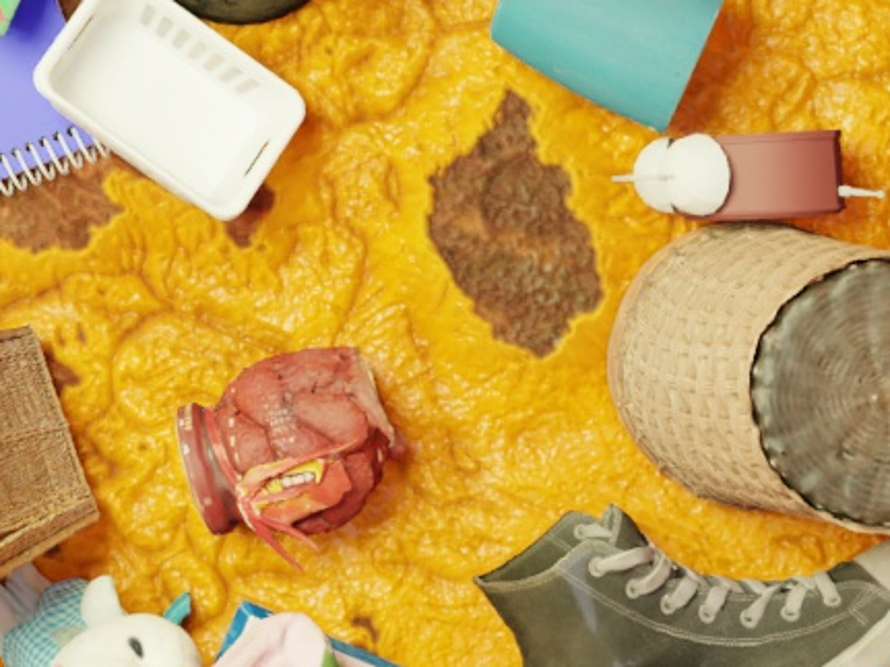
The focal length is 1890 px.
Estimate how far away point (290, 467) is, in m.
0.924
